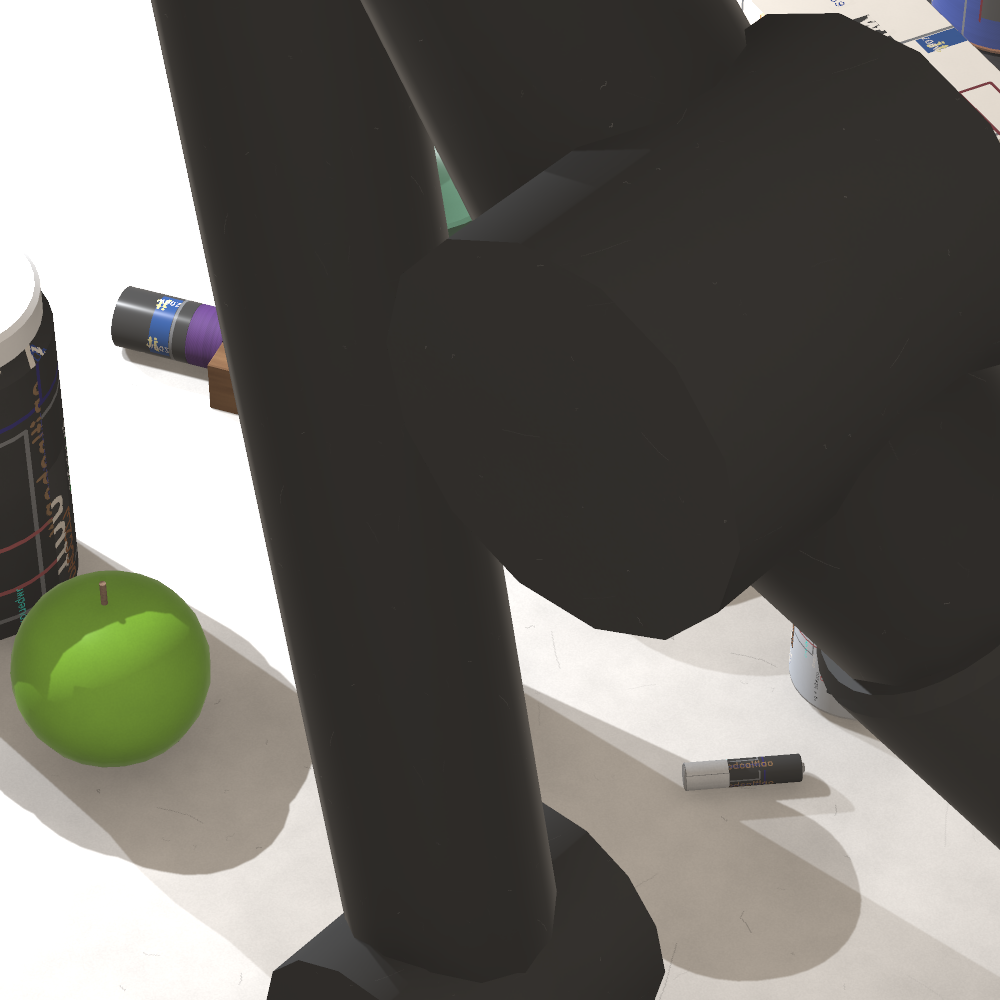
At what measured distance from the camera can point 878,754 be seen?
1.397 m

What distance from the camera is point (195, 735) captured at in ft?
4.604

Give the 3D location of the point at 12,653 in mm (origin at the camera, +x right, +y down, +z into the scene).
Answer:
(-180, 57, 1375)

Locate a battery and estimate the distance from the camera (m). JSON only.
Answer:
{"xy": [166, 326], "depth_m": 1.542}

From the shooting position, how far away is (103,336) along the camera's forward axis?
157.1 centimetres

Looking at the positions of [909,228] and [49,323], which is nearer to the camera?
[909,228]

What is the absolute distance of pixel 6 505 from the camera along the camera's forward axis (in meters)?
1.388

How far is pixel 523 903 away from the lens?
1052 millimetres

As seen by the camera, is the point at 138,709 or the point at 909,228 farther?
the point at 138,709

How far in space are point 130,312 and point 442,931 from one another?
55.8 cm

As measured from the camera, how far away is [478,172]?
26.32 inches

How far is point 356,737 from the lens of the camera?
1.006 meters

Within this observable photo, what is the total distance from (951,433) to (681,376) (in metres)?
0.069

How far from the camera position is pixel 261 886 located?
1.349 metres

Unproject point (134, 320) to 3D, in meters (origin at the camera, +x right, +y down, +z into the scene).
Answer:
(-0.152, -0.075, 1.546)

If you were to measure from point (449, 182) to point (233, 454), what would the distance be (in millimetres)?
193

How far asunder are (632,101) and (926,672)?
0.118 m

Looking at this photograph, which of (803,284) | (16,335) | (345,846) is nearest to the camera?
(803,284)
